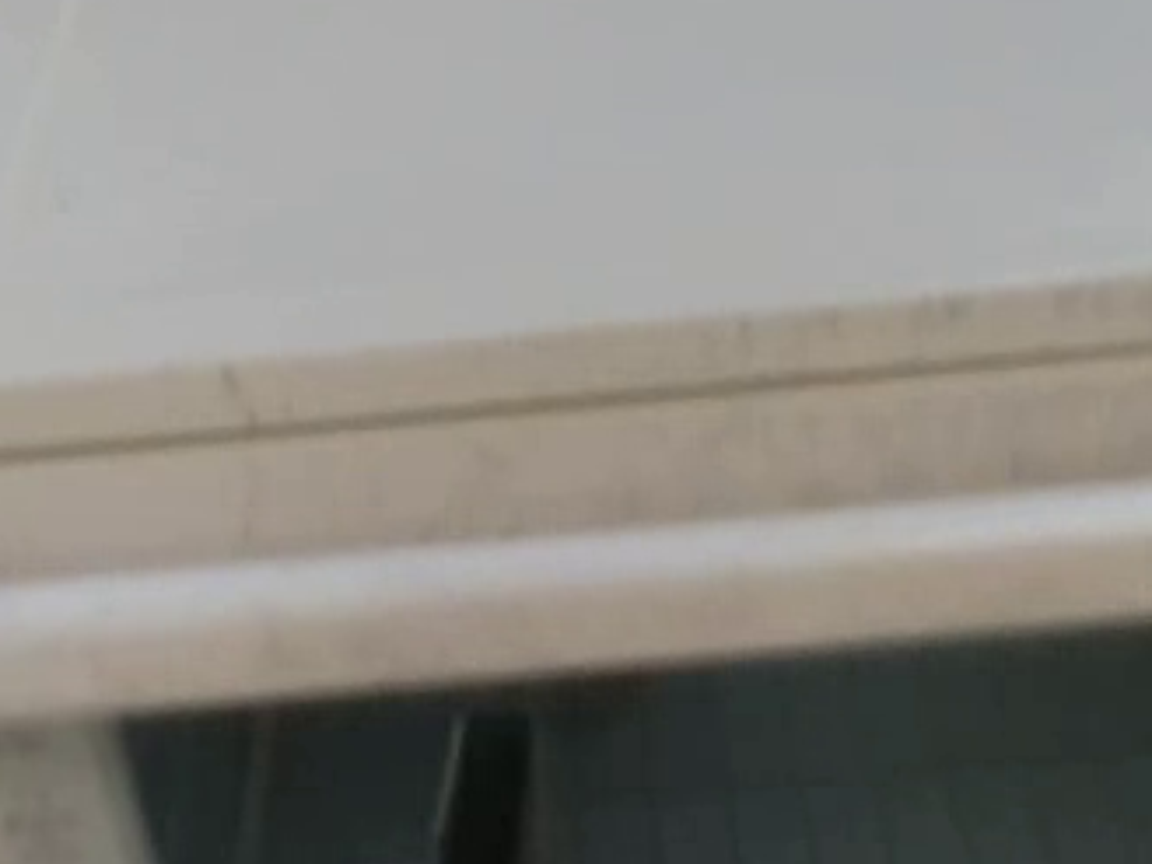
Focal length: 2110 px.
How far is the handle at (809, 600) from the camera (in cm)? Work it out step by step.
Real size ≈ 2.4 cm
Endpoints: (802, 513), (814, 649)
Size in pixels = √((814 - 802)² + (649 - 513)²) = 137 px
Depth = focal length × real size / size in pixels = 2110 × 2.4 / 137 = 37.0 cm
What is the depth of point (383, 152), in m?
0.46
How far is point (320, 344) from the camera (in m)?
0.39
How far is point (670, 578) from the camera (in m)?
0.36
